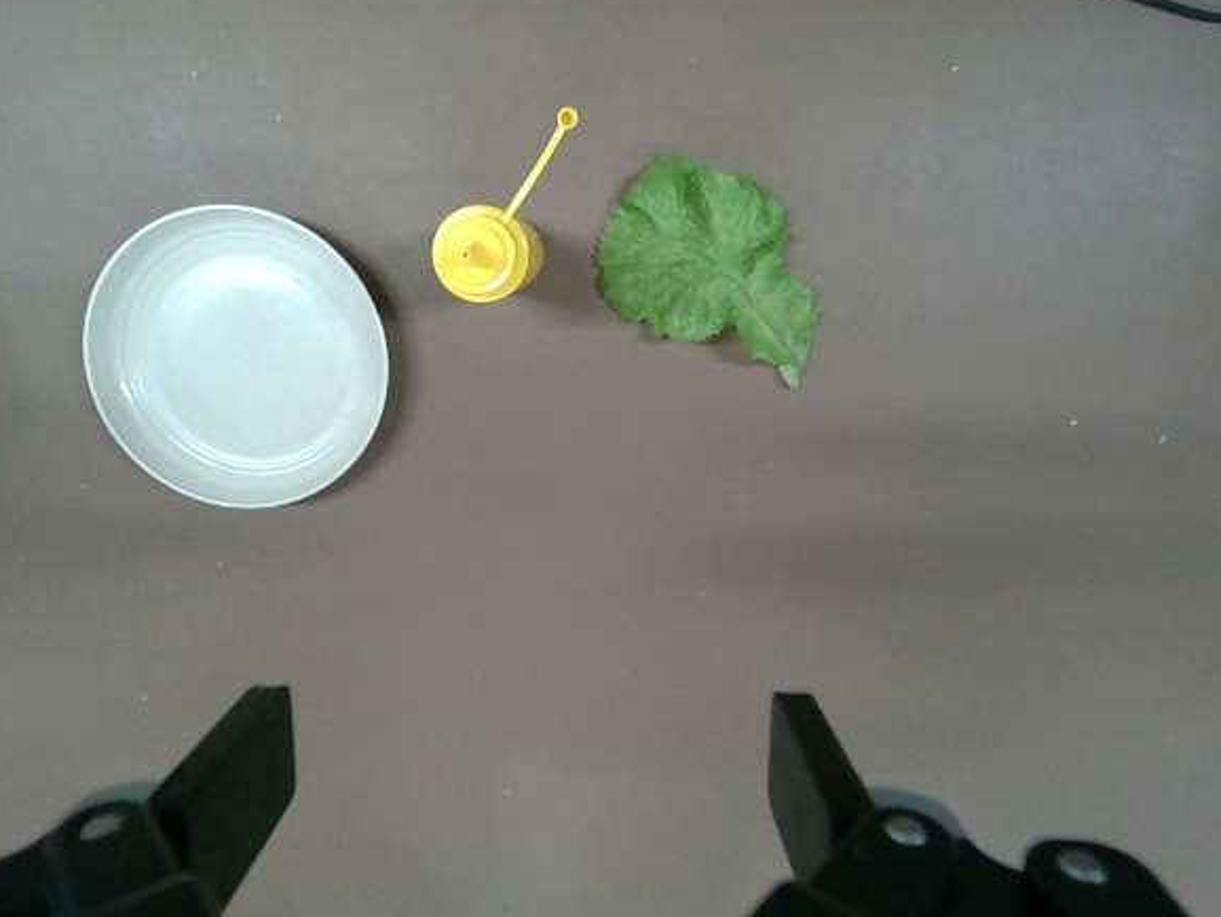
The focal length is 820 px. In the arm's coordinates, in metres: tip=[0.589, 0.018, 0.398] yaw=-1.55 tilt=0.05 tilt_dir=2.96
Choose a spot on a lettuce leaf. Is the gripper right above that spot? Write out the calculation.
Lettuce leaf: pixel (693, 241)
Going straight down, the gripper lands at: (576, 406)
Error right in the picture: about 0.077 m
Error up in the picture: about 0.108 m
Picture right, in the arm's axes = (cos(yaw), sin(yaw)) = (cos(-1.55), sin(-1.55)) = (0.021, -1.000)
Picture up, in the arm's axes = (-sin(yaw), cos(yaw)) = (1.000, 0.021)
Move = error right * picture right + error up * picture up = 0.077 * (0.021, -1.000) + 0.108 * (1.000, 0.021) = (0.110, -0.075) m
Goal = tip + move = (0.589, 0.018) + (0.110, -0.075) = (0.699, -0.057) m
Distance to move = sqrt(0.110^2 + (-0.075)^2) = 0.133 m
Lined up (within 0.02 m)? 0.133 >= 0.02, so no
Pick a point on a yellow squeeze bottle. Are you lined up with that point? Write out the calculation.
Yellow squeeze bottle: pixel (486, 252)
Going straight down, the gripper lands at: (576, 406)
Error right in the picture: about -0.038 m
Error up in the picture: about 0.098 m
Picture right, in the arm's axes = (cos(yaw), sin(yaw)) = (cos(-1.55), sin(-1.55)) = (0.021, -1.000)
Picture up, in the arm's axes = (-sin(yaw), cos(yaw)) = (1.000, 0.021)
Move = error right * picture right + error up * picture up = -0.038 * (0.021, -1.000) + 0.098 * (1.000, 0.021) = (0.097, 0.040) m
Goal = tip + move = (0.589, 0.018) + (0.097, 0.040) = (0.686, 0.058) m
Distance to move = sqrt(0.097^2 + 0.040^2) = 0.105 m
Lined up (within 0.02 m)? 0.105 >= 0.02, so no
